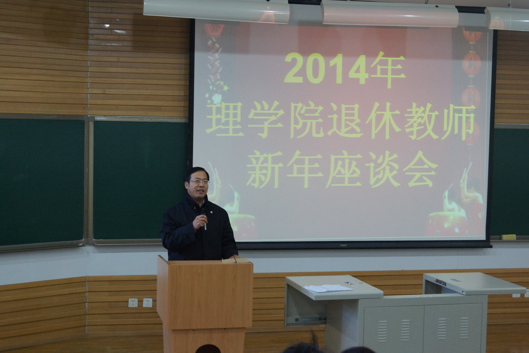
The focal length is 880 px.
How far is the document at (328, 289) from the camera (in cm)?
639.6
